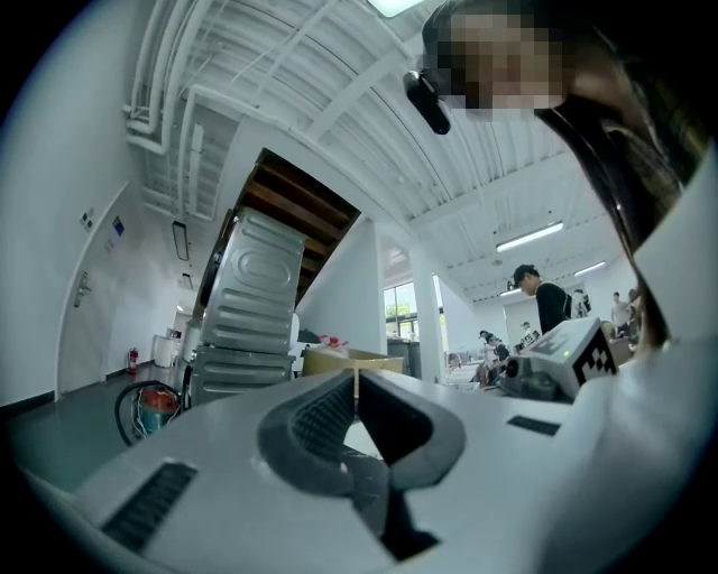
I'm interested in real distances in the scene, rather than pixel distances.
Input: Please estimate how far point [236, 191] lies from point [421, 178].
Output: ~2018 millimeters.
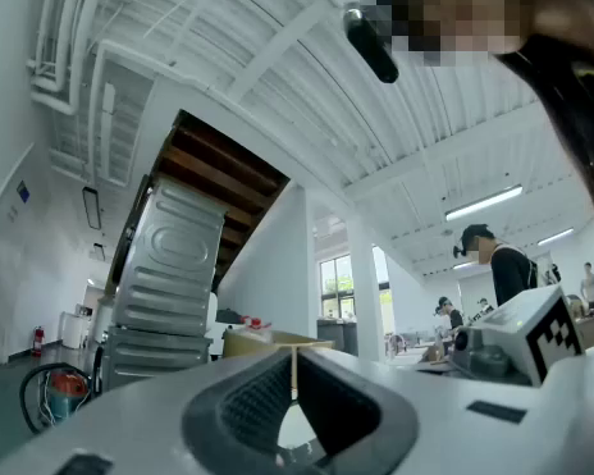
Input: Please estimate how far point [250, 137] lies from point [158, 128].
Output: ~794 millimeters.
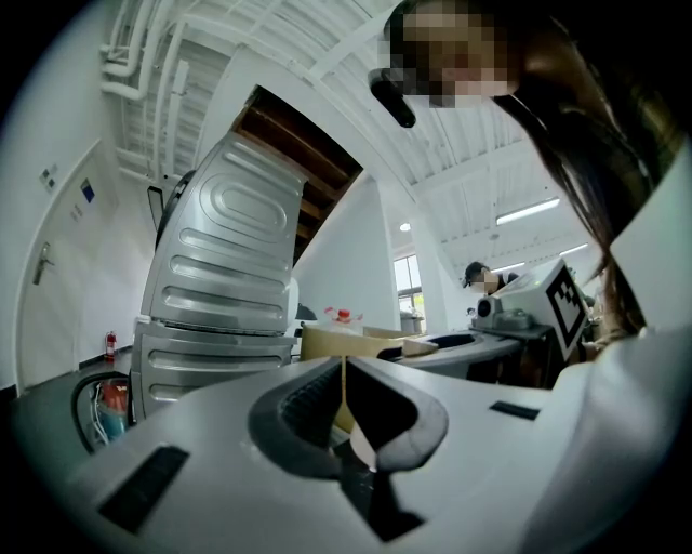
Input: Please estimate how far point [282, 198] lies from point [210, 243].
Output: ~382 millimeters.
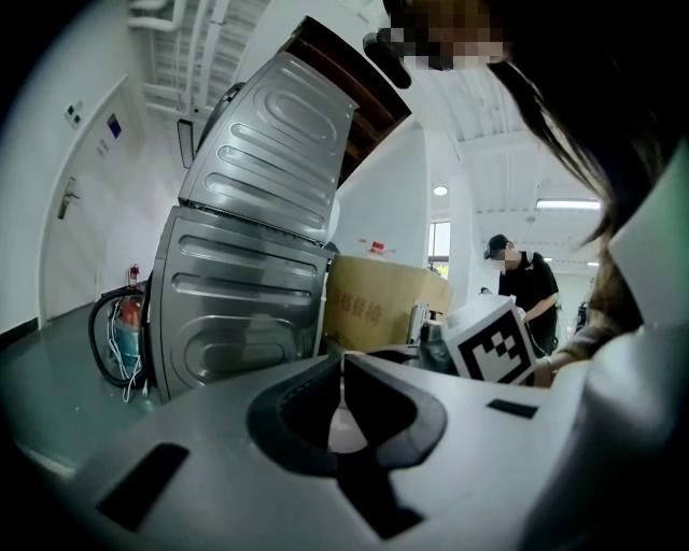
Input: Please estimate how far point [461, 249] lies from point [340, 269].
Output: ~1580 millimeters.
